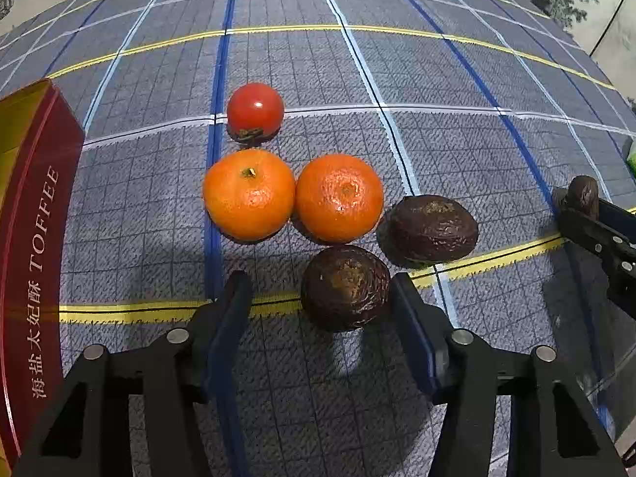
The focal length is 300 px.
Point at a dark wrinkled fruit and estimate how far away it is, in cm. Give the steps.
Pixel: (343, 282)
Edge pixels: (301, 288), (387, 288)
Size in pixels = 387 - 301 = 86 px
Actual size ~ 3.3 cm
Distance = focal length * actual size / size in pixels = 300 * 3.3 / 86 = 11.5 cm
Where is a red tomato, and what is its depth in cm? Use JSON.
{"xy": [256, 110], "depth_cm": 14.3}
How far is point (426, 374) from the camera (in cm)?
6.7
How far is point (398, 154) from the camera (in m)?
0.167
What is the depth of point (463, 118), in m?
0.189
